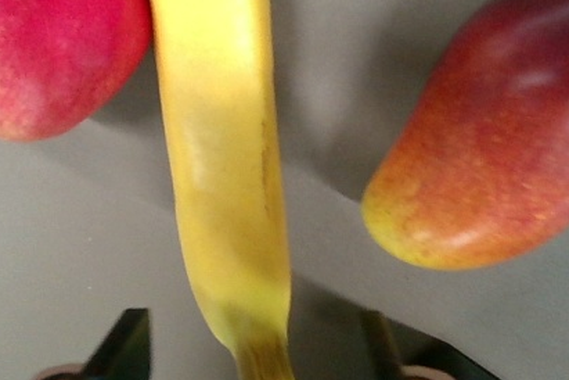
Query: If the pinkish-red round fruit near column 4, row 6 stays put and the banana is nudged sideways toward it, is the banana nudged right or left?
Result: left
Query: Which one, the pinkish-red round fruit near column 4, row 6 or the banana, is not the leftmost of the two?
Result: the banana
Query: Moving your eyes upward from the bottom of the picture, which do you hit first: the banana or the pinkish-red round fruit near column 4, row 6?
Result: the banana
